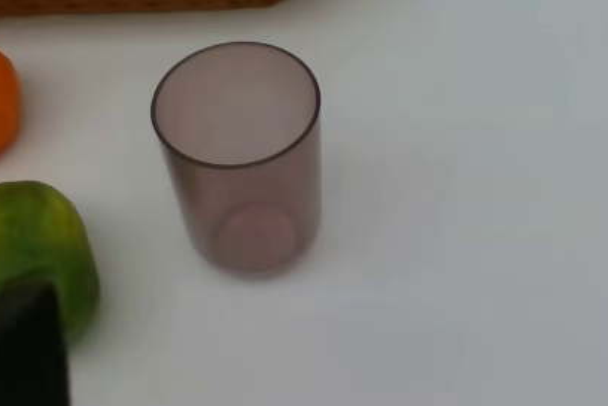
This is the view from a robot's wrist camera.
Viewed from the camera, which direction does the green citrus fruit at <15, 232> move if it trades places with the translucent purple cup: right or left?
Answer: right
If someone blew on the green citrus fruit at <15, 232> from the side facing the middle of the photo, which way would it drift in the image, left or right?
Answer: left
